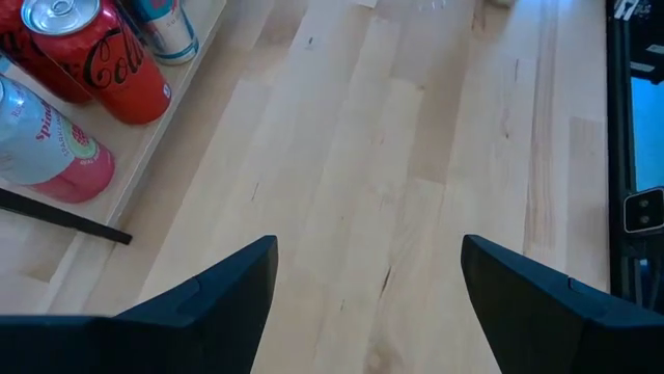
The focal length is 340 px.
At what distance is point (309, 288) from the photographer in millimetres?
345

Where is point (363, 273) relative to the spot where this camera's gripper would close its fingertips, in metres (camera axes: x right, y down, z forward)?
(0.020, 0.068, 0.242)

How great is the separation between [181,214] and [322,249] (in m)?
0.160

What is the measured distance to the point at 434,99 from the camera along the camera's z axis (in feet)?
1.406

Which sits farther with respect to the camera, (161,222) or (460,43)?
(460,43)

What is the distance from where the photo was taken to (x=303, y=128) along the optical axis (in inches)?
16.14

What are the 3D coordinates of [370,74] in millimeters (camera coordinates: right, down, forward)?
(47, -152, 440)

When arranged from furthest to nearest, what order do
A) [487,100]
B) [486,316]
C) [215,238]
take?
1. [487,100]
2. [215,238]
3. [486,316]

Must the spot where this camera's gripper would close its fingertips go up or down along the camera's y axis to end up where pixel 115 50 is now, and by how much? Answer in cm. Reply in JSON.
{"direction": "up", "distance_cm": 13.3}

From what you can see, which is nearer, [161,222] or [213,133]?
[161,222]

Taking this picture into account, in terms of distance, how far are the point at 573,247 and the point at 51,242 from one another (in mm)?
565

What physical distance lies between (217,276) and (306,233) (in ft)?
0.957

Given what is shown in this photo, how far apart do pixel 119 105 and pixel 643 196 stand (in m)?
0.537

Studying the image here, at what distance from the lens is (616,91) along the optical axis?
435 mm

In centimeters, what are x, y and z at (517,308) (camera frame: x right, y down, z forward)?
(4.2, 2.7, 7.7)

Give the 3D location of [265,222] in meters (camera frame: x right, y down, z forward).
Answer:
(-0.077, 0.035, 0.368)

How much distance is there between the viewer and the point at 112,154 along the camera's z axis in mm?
339

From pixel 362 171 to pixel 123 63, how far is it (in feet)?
0.831

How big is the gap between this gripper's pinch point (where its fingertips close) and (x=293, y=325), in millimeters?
257

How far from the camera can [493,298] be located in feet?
0.282

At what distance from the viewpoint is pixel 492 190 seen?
0.387 m

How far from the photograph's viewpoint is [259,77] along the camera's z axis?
434 millimetres

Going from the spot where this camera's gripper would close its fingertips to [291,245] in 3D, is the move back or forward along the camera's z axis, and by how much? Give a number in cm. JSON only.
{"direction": "forward", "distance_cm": 25.1}

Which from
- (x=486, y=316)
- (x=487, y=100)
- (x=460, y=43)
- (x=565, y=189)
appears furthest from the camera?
(x=460, y=43)

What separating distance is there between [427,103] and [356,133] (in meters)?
0.103

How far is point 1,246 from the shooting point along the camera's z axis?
1.147 feet

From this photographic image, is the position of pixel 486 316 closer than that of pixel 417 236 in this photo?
Yes
